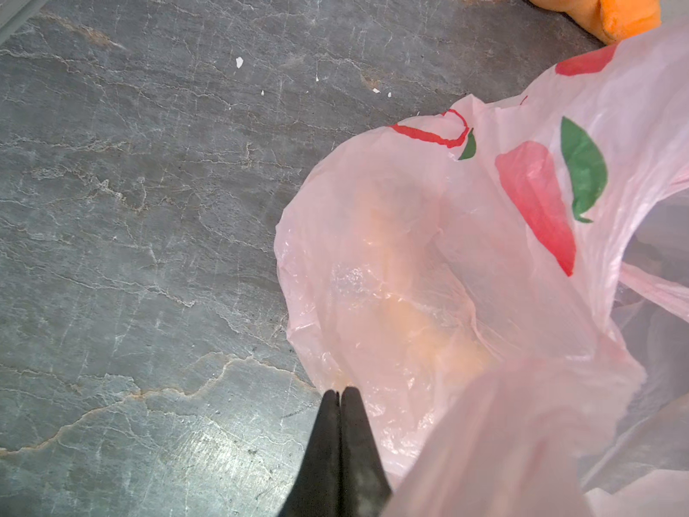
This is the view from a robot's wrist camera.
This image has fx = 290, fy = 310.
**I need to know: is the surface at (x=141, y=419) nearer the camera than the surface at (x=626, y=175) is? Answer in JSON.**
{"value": false}

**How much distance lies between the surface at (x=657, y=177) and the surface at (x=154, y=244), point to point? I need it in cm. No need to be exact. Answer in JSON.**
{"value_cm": 28}

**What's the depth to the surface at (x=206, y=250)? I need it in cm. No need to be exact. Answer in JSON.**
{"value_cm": 23}

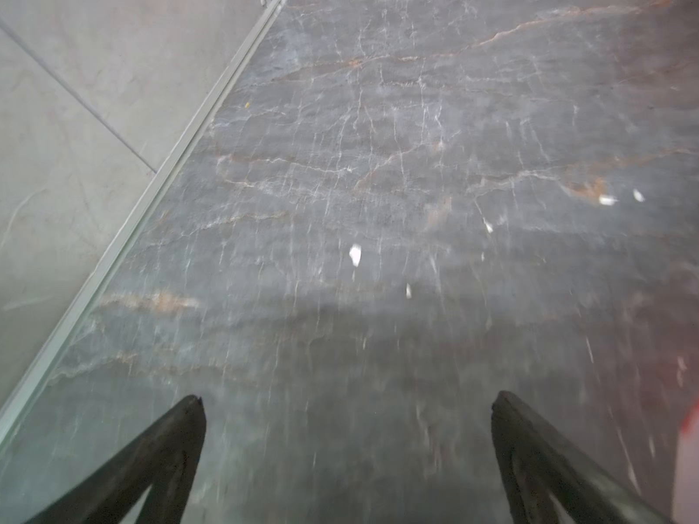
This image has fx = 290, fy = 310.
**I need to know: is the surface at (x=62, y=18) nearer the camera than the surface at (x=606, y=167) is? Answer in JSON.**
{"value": false}

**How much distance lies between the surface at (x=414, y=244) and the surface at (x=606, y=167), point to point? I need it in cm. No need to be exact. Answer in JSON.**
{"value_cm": 11}

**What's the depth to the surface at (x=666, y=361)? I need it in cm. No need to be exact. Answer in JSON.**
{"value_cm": 12}

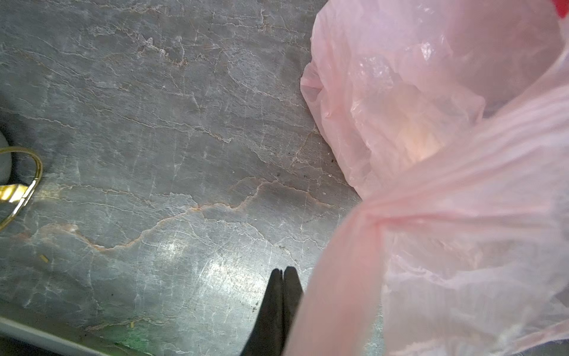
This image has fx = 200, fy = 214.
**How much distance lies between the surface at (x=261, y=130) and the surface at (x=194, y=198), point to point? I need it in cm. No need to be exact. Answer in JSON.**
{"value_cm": 9}

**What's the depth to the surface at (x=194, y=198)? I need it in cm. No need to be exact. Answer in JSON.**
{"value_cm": 19}

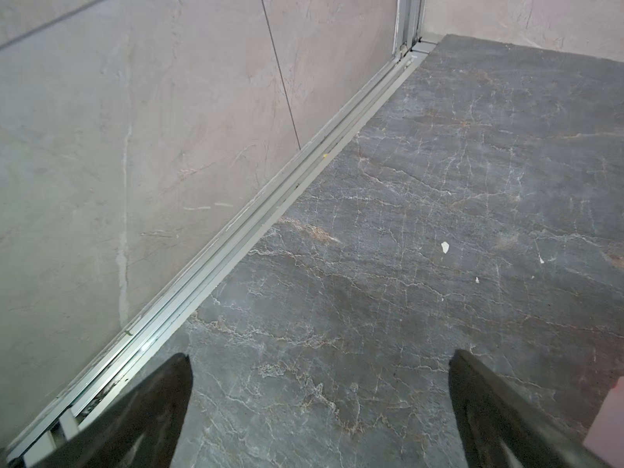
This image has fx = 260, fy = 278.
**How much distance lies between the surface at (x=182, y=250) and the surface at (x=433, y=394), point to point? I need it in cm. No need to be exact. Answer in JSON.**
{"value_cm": 28}

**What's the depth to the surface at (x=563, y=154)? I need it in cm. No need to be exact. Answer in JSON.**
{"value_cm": 25}

